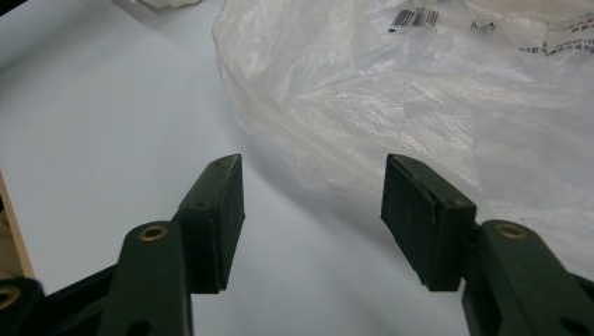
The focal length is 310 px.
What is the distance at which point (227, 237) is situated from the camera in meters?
0.08

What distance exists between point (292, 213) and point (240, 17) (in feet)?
0.46

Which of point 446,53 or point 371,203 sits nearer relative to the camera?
point 371,203

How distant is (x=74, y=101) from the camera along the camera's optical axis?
0.29m

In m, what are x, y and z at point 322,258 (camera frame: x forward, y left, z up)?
(0.160, -0.014, -0.048)

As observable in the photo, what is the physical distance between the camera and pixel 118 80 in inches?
11.32

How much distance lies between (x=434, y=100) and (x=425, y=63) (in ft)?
0.29

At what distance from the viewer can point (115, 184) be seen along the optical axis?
0.726 ft

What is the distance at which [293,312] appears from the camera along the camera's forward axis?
0.493ft

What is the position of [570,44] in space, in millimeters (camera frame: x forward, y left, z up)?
(177, -160, 72)

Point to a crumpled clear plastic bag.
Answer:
(436, 105)

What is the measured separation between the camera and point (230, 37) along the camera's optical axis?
0.668ft

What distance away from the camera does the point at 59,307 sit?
2.50 inches

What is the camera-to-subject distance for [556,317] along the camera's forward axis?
0.159 feet

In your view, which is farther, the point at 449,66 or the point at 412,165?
the point at 449,66

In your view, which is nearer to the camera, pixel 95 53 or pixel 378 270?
pixel 378 270

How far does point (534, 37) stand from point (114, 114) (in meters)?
0.32

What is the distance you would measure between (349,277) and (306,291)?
2.3 centimetres
